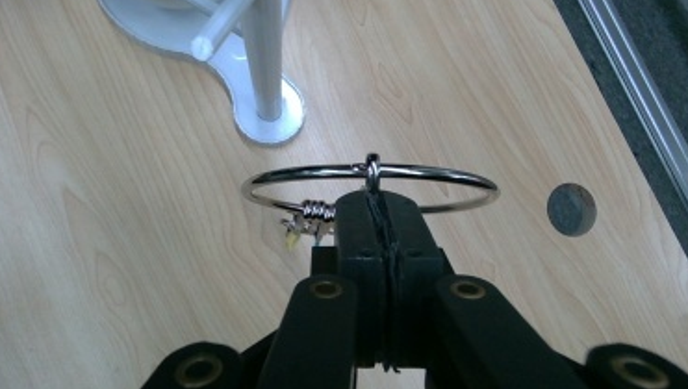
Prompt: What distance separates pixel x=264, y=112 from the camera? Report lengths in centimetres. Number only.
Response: 30.7

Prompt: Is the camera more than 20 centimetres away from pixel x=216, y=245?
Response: Yes

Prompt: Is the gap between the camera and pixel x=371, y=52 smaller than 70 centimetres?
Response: Yes

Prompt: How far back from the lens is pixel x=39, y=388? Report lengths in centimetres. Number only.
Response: 28.8

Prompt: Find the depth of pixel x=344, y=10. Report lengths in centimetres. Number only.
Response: 36.1

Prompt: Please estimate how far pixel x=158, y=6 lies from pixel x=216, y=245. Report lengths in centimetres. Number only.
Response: 19.7

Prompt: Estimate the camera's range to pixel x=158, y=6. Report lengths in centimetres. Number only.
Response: 31.9

